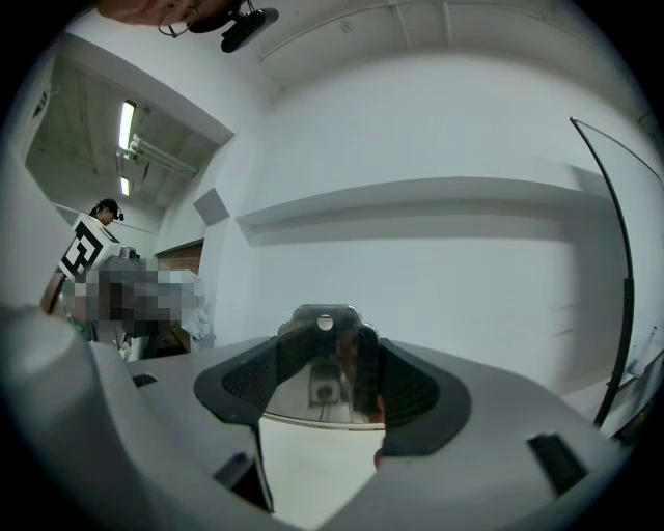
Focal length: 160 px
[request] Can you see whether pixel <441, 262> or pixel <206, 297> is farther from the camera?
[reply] That would be pixel <206, 297>.
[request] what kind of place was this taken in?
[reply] it's an indoor room with plain white walls.
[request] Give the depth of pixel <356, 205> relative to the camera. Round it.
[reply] Approximately 70 centimetres.
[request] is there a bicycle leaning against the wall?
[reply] no, there isn't
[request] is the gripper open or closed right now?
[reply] it's open
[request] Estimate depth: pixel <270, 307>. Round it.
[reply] About 82 centimetres.
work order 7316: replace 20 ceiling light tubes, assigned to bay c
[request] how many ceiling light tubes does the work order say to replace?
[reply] 20 tubes
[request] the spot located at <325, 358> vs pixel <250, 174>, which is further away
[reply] pixel <250, 174>
